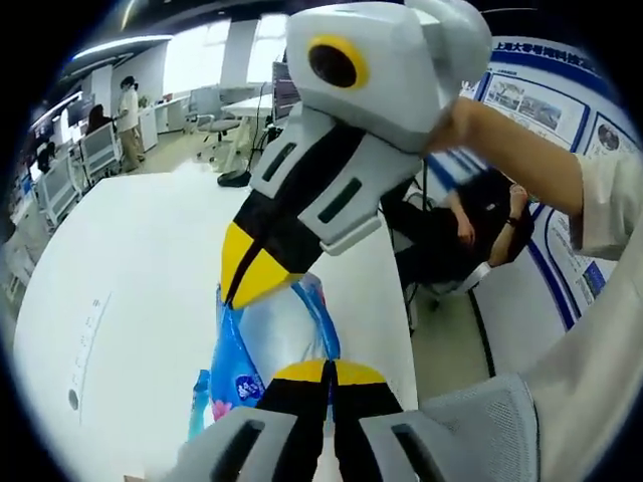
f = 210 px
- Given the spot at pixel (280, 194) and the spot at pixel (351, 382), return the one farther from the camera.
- the spot at pixel (280, 194)
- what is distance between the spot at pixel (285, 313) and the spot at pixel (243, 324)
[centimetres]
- 2.8 cm
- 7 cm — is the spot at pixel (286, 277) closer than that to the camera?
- no
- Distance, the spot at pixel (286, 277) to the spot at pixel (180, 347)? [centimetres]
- 26.5 cm
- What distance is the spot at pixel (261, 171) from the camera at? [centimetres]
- 10.2 cm
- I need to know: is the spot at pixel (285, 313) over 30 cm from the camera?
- no
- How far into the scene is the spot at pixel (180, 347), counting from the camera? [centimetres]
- 23.0 cm
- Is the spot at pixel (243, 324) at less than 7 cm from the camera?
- no
